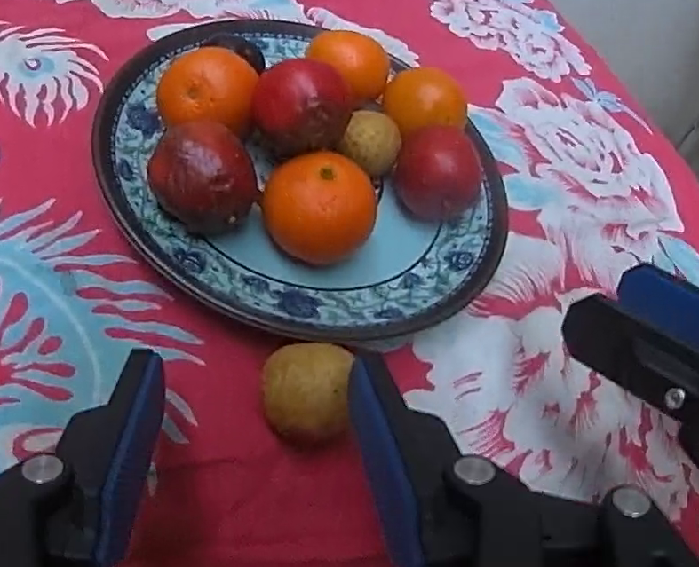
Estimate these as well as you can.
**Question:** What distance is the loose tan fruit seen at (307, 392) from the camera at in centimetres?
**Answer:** 12.7 cm

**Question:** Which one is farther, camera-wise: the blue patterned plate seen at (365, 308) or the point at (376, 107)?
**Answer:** the point at (376, 107)

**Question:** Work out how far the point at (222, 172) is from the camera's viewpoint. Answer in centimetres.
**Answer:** 14.1 cm

